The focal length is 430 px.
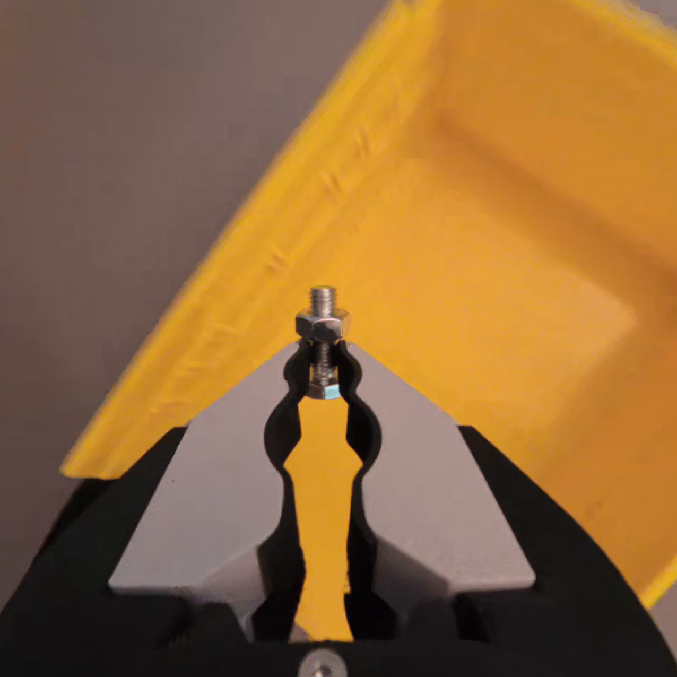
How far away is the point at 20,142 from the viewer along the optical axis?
32.0 cm

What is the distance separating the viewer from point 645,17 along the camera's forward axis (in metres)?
0.267

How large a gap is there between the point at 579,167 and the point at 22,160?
0.367 meters

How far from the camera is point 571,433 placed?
0.820 ft

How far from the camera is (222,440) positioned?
3.50 inches

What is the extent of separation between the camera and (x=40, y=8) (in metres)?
0.326

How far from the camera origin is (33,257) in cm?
31.2

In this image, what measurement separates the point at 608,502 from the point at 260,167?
276 mm

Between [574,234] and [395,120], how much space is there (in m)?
0.123

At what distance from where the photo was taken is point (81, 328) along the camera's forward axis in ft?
0.994

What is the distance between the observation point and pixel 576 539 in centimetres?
6.8

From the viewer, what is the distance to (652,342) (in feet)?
0.812

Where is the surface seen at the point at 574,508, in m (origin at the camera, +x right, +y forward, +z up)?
(0.119, 0.212, -0.088)

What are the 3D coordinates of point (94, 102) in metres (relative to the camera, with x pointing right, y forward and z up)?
(-0.172, 0.314, 0.162)

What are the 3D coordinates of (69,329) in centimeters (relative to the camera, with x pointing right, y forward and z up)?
(-19.4, 30.4, 0.4)
